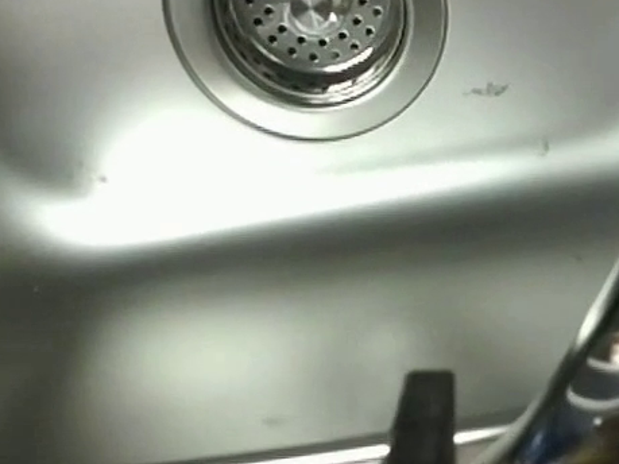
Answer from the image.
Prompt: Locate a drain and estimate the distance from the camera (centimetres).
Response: [313, 11], 46.5cm

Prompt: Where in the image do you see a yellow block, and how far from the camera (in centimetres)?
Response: I can't tell, because I don't see any yellow block.

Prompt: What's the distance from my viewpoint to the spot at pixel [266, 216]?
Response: Approx. 51.5cm.

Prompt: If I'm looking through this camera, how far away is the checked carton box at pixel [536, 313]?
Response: I can't spot any checked carton box.

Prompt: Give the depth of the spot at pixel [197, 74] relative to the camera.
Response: Approx. 48.5cm.

